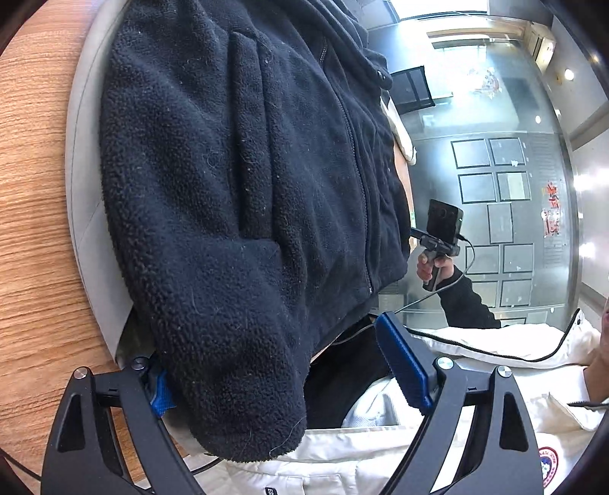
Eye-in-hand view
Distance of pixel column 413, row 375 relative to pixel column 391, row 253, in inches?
10.1

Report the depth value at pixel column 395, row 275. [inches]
12.3

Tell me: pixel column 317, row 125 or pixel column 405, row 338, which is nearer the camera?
pixel column 405, row 338

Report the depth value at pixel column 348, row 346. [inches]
14.9

